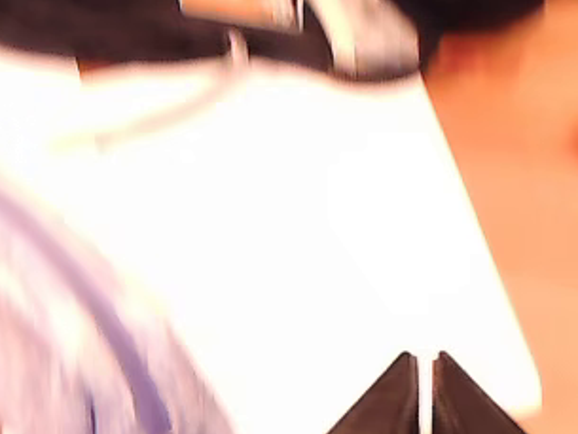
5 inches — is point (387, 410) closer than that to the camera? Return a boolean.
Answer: True
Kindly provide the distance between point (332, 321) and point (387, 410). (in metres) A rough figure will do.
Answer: About 0.26 metres, straight-line.
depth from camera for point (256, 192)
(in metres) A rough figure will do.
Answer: Approximately 0.44 metres.
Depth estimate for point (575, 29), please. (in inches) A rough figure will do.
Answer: Maybe 19 inches.
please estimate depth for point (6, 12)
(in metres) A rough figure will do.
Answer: 0.59 metres, roughly.
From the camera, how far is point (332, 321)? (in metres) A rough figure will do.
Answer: The depth is 0.37 metres.
